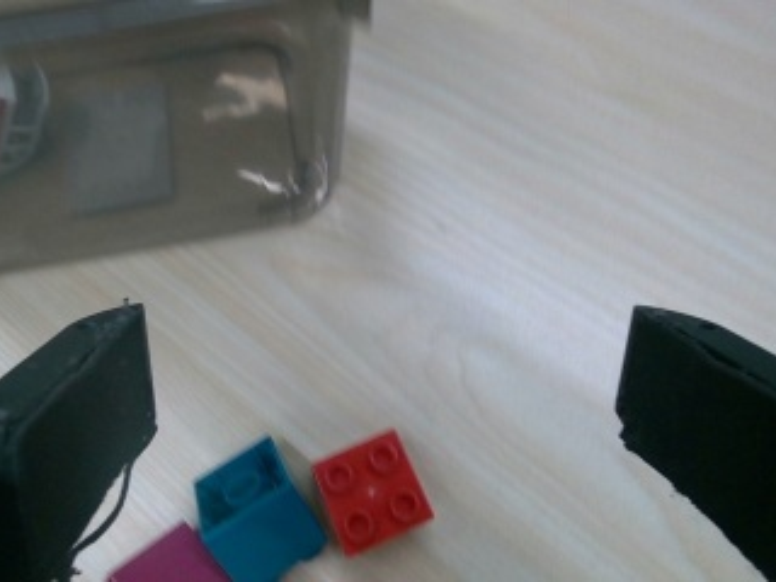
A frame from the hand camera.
Operator: Sweeping the red brick at (374, 488) away from the magenta brick at (175, 558) means moving it which way in the image, right or left?
Robot: Right
Operator: If you rotated the image a full 360 degrees, which side of the red brick at (374, 488) would the magenta brick at (175, 558) be on, left or right?
Robot: Left
